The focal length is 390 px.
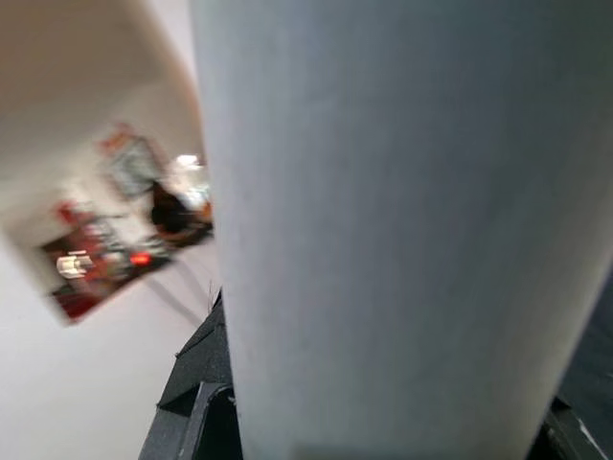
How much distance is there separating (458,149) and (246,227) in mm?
27

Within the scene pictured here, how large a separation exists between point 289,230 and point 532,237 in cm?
2.8

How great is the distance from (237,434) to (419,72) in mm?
63

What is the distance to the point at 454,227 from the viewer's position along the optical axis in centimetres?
4.3

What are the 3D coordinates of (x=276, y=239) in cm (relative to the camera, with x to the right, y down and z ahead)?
(-0.4, 0.2, 4.9)

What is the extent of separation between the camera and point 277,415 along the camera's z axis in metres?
0.06

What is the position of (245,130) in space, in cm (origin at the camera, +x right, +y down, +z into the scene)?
(-0.8, -1.1, 4.6)

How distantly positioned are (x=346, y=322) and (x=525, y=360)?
26 millimetres

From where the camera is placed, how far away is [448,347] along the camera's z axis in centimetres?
4.9

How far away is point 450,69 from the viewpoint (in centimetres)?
3.8

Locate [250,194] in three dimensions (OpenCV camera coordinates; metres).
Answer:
(-0.008, -0.004, 0.049)

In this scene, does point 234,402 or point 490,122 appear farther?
point 234,402

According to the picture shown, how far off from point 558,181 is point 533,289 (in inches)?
0.54

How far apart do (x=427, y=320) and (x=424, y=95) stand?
2.6cm

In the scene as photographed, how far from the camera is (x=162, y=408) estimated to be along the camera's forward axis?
0.213 ft

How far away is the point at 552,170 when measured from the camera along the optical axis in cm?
4.2

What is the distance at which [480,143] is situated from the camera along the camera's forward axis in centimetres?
4.0

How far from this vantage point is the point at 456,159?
0.04m

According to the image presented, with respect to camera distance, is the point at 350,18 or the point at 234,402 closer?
the point at 350,18

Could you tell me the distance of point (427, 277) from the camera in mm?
45

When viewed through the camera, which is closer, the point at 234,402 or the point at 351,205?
the point at 351,205
